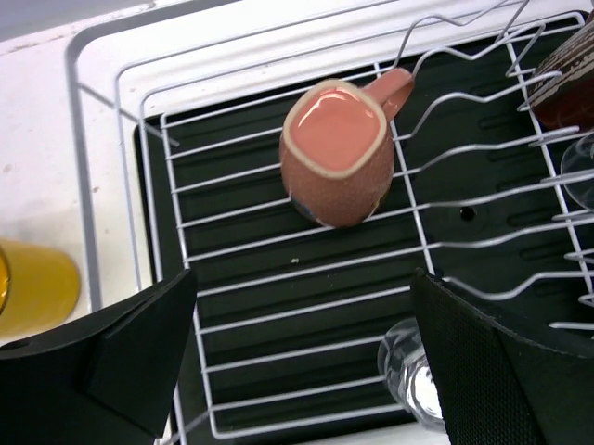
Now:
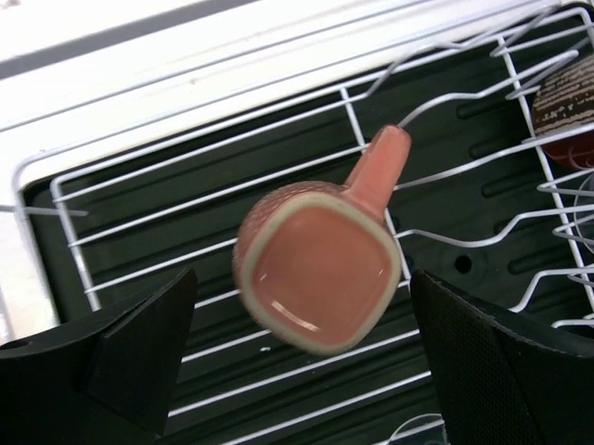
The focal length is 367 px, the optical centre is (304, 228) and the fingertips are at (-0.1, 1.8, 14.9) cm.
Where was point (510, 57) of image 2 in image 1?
[511, 45]
